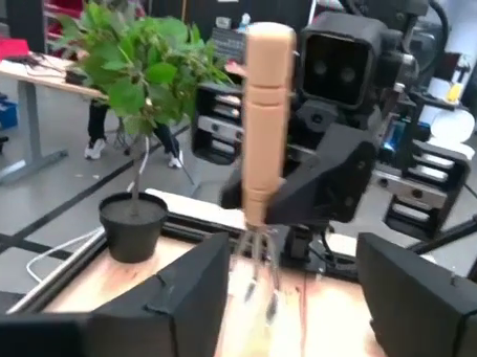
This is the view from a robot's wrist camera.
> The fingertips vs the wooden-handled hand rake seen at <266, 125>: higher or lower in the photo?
Lower.
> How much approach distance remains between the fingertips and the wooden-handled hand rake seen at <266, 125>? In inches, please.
~1.6 inches.
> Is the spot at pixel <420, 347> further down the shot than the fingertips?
Yes.
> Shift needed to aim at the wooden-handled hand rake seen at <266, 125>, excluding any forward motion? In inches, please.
Left 0.4 inches, up 1.3 inches.
